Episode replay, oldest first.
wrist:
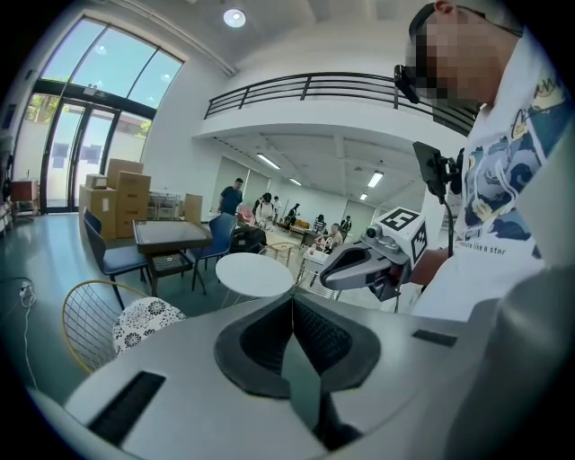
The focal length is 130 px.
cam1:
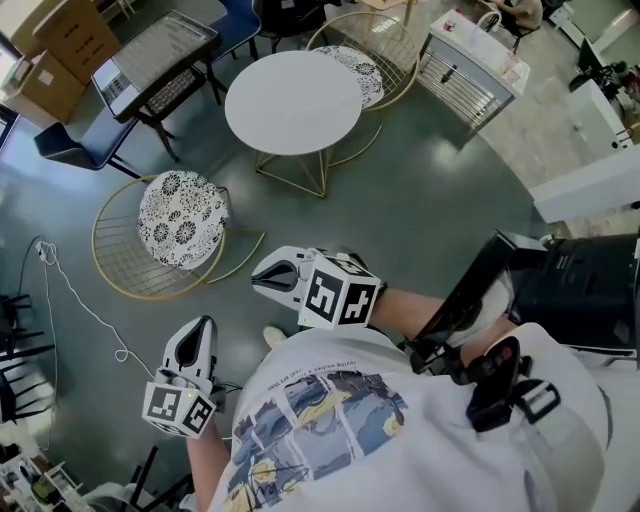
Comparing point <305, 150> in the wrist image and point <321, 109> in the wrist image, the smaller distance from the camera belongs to point <321, 109> in the wrist image.
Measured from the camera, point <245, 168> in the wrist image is 18.2 feet away.
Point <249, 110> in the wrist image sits 7.3 feet from the camera.
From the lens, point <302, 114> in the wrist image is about 5.8 feet away.
